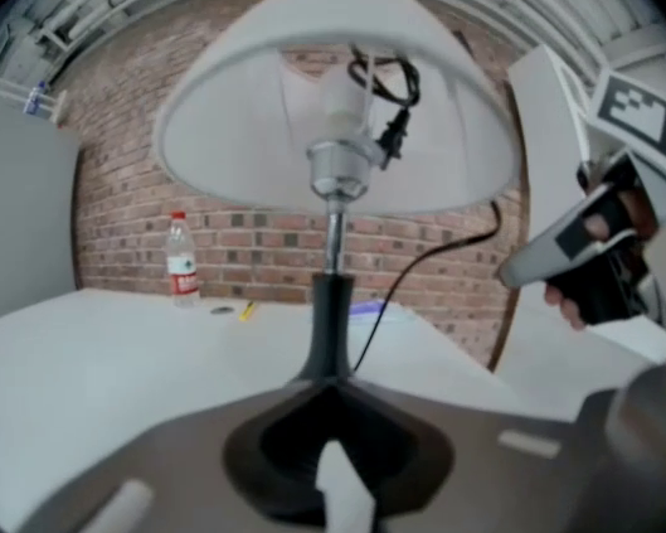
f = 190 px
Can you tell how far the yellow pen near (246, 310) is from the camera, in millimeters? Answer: ~386mm.
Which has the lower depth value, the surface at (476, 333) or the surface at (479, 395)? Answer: The surface at (479, 395).
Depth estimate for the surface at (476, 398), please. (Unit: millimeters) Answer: ~161mm.
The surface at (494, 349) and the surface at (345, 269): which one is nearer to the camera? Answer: The surface at (345, 269).
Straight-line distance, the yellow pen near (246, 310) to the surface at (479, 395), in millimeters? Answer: ~434mm.
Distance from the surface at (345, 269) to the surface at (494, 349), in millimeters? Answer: ~825mm.
